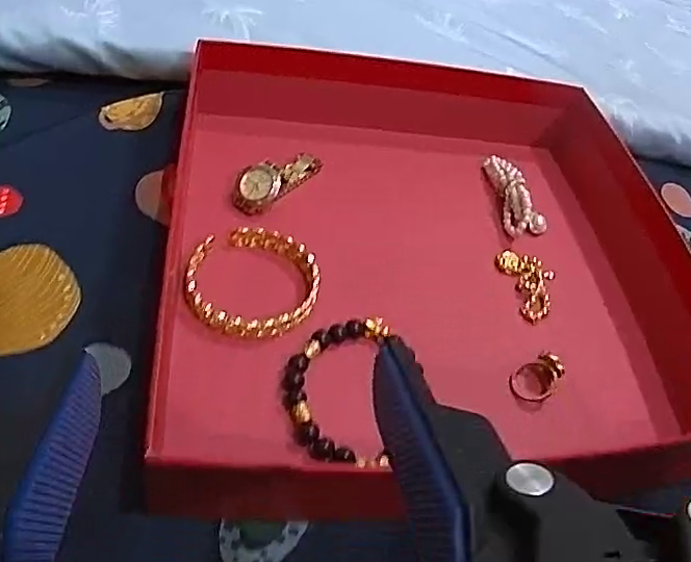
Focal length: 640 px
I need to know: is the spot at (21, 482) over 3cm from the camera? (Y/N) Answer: Y
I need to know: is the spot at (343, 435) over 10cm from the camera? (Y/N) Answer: Y
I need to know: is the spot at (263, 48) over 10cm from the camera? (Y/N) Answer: Y
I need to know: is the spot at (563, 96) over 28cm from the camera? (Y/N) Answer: Y
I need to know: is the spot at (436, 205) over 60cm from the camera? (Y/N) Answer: N
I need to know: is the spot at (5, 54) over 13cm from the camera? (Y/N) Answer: Y
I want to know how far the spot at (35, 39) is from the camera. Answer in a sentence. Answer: The spot at (35, 39) sits about 32.0cm away.
